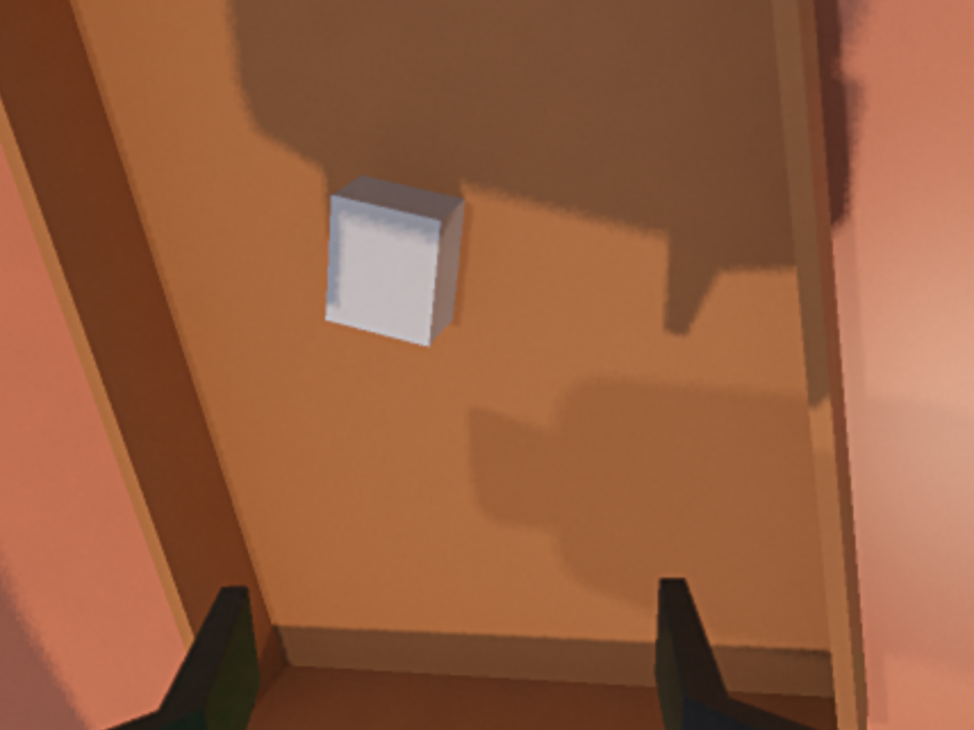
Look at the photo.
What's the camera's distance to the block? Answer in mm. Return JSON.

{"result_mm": 213}

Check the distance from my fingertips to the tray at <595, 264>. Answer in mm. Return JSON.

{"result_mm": 79}

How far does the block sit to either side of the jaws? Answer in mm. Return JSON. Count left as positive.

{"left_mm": 13}

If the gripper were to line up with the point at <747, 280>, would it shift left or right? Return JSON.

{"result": "right"}

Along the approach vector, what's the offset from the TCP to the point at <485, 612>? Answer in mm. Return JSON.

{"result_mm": 76}

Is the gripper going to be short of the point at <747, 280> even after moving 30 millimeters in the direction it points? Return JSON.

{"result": true}

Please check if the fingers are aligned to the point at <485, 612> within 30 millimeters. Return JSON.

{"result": false}

